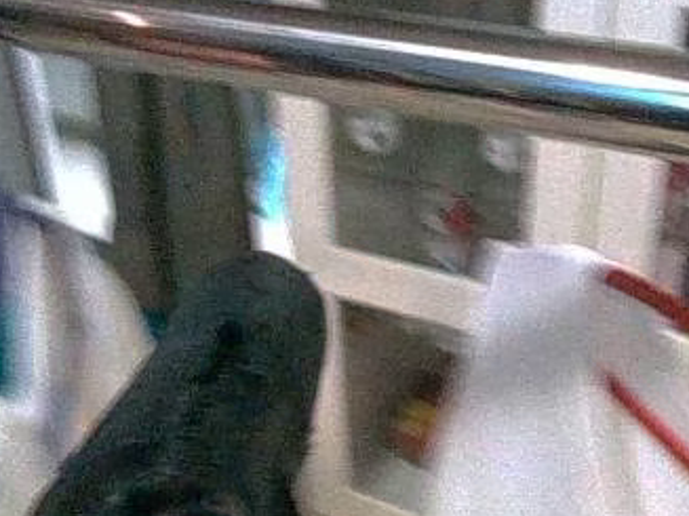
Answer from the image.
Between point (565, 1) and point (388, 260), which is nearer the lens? point (565, 1)
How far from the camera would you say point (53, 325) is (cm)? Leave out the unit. 36.1
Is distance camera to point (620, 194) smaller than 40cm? No
